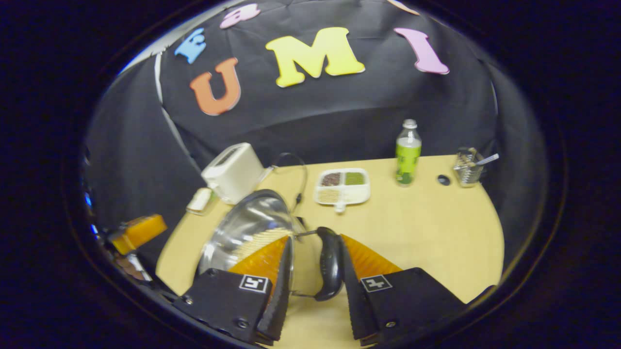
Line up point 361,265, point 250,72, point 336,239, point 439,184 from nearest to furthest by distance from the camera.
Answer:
point 361,265, point 336,239, point 439,184, point 250,72

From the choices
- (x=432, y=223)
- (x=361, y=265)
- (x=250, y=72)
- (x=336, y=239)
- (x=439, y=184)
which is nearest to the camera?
(x=361, y=265)

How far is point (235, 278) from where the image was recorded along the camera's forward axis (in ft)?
0.20

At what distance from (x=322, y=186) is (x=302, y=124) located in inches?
13.31

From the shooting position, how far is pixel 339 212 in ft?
1.27

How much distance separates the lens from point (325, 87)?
1.697 feet

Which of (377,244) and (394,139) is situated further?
(394,139)

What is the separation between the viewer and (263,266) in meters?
0.09

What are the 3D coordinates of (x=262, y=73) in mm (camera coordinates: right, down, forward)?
(-209, -509, 496)

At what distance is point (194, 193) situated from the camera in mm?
747

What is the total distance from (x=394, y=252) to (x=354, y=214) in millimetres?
156

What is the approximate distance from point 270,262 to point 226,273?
36 millimetres

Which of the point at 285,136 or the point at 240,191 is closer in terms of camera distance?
the point at 240,191

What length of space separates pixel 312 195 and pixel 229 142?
1.826 ft

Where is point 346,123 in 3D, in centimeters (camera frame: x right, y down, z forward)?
(14.5, -26.0, 59.7)

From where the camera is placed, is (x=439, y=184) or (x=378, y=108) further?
(x=378, y=108)

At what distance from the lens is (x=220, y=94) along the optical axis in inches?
21.17

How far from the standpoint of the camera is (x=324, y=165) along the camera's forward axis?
23.38 inches

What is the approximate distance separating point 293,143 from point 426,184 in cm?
57.2

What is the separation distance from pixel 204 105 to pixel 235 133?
0.827ft

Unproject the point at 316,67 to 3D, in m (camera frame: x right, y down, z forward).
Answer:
(0.020, -0.498, 0.461)

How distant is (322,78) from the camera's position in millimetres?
493

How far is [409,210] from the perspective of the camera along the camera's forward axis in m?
0.34
